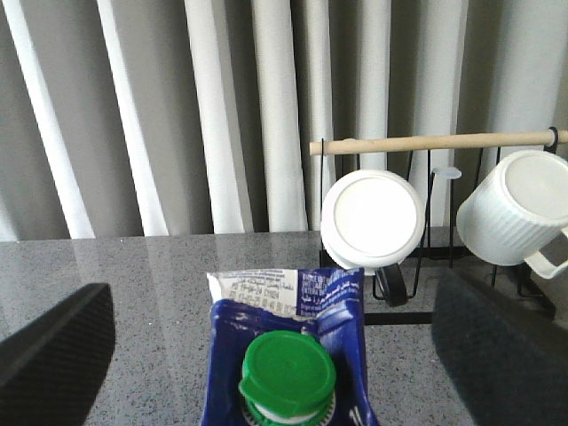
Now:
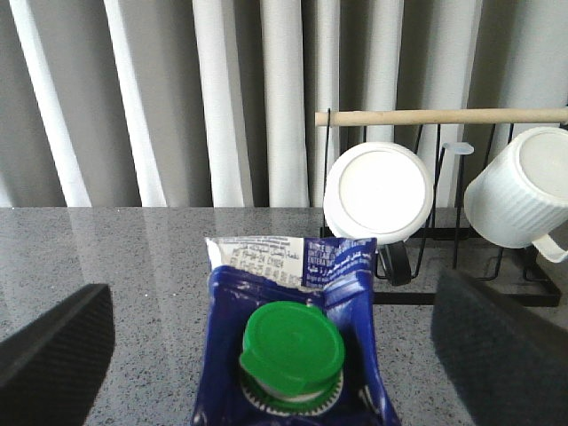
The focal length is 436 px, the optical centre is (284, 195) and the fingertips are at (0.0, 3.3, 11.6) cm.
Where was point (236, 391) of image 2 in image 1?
[237, 416]
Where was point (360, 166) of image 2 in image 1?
[354, 193]
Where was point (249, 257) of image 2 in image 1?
[247, 290]
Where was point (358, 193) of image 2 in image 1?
[353, 218]
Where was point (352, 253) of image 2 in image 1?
[342, 283]
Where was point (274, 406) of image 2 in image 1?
out of view
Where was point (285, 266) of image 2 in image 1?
[280, 297]
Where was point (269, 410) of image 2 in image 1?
out of view
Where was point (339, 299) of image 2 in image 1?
[331, 326]
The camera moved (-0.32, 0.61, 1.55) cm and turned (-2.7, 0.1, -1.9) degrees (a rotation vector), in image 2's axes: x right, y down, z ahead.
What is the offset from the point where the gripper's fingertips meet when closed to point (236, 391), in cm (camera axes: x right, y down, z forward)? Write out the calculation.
Match in image 1: (237, 416)
Lens distortion: small
With the camera's turn undone = (237, 416) rotated by (2.7, -0.1, 1.9) degrees = (230, 389)
Parallax in x = 230 - 236 = -6 px, too small to triangulate
Depth ≈ 12.6 cm
Right of the camera = (x - centre x) * depth / focal length = (236 - 284) * 12.6 / 436 = -1.4 cm
Down from the camera = (y - centre y) * depth / focal length = (391 - 195) * 12.6 / 436 = 5.7 cm
Offset = (right, down, depth) - fingertips = (-1.4, 5.7, 12.6) - (0.0, 3.3, 11.6) = (-1.4, 2.4, 1.0) cm
Is that point where the fingertips would close? no
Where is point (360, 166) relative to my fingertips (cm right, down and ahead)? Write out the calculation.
Match in image 1: (354, 193)
Lens distortion: small
With the camera's turn undone = (354, 193) rotated by (2.7, -0.1, 1.9) degrees = (354, 175)
Parallax in y = 175 - 166 = 9 px, too small to triangulate
Depth ≈ 35.4 cm
Right of the camera = (x - centre x) * depth / focal length = (360 - 284) * 35.4 / 436 = 6.2 cm
Down from the camera = (y - centre y) * depth / focal length = (166 - 195) * 35.4 / 436 = -2.4 cm
Offset = (right, down, depth) - fingertips = (6.2, -2.4, 35.4) - (0.0, 3.3, 11.6) = (6.2, -5.7, 23.8) cm
Is that point where the fingertips would close? no
